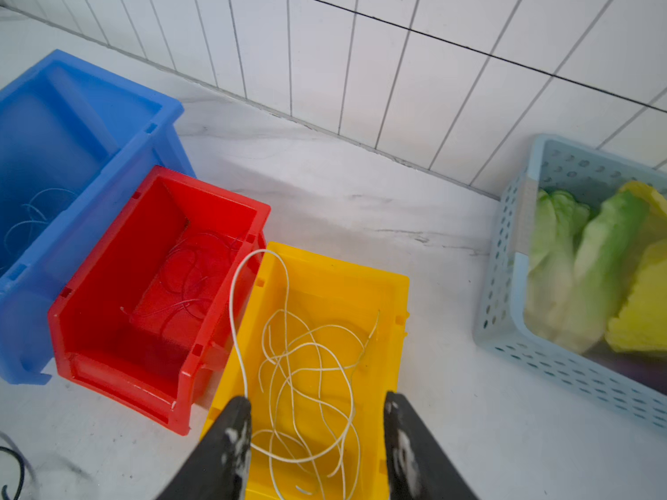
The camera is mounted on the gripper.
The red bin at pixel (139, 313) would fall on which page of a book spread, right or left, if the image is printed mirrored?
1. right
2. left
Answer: 1. right
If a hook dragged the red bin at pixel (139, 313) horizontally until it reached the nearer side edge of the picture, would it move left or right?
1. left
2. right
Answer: 1. left
